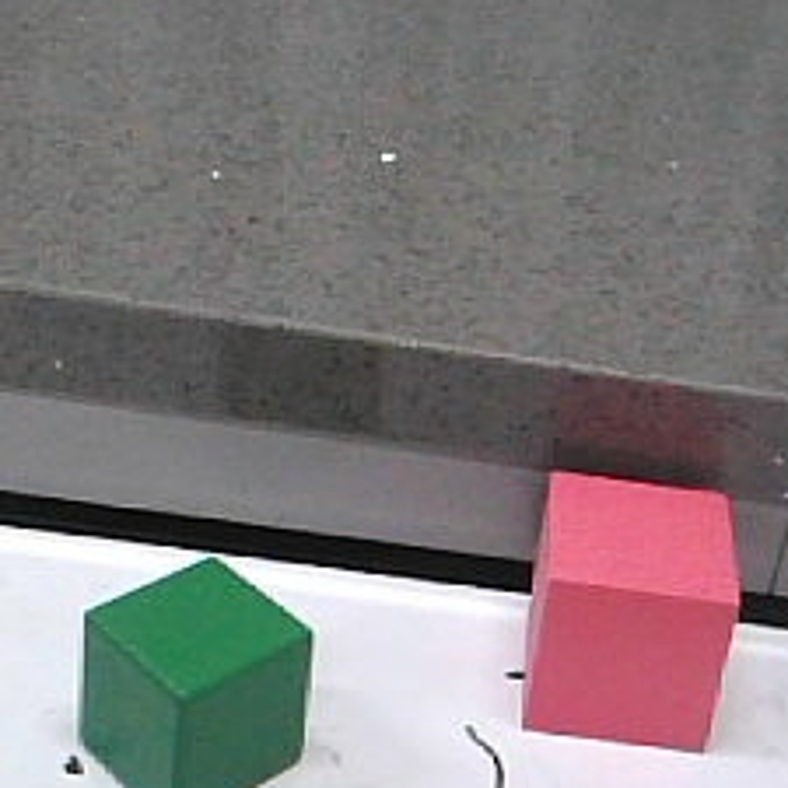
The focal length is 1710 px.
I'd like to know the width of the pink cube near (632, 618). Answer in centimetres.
It measures about 6.2 centimetres.
